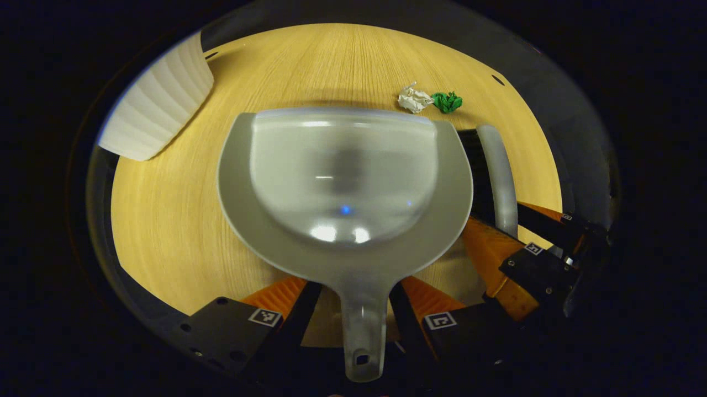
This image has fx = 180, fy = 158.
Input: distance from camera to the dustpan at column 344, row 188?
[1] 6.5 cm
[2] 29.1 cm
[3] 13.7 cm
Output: 3
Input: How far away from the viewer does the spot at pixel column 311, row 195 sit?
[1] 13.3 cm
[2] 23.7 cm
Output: 1
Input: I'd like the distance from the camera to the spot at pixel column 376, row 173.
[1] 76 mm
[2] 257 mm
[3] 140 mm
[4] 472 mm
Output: 3
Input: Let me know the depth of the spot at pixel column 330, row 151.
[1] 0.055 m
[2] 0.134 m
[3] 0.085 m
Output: 2
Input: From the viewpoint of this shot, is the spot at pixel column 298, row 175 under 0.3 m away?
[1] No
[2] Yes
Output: 2
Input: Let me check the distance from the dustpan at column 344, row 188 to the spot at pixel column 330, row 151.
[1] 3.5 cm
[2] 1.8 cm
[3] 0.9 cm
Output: 1
